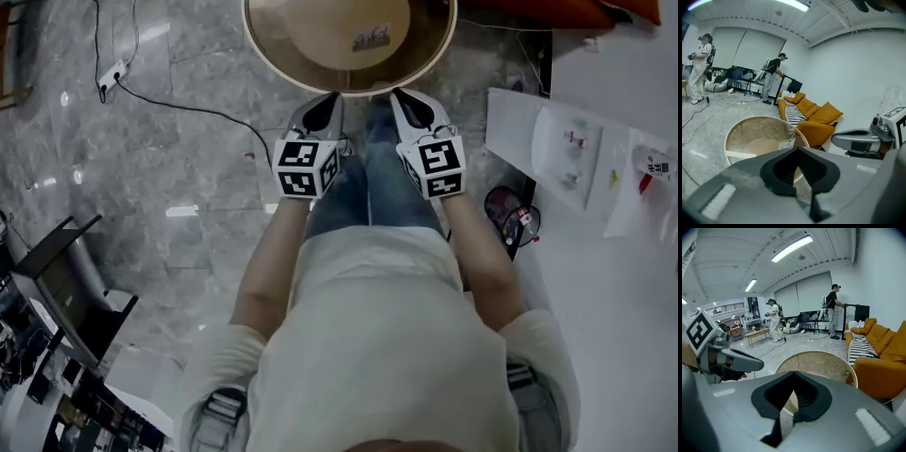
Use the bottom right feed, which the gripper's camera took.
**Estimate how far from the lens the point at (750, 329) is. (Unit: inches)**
180.0 in

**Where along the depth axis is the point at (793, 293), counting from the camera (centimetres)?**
307.4 cm

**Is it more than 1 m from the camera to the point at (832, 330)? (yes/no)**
yes

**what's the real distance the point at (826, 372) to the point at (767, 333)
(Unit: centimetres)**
339.3 cm

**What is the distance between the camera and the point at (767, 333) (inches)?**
134.8 in

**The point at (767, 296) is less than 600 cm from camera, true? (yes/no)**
yes

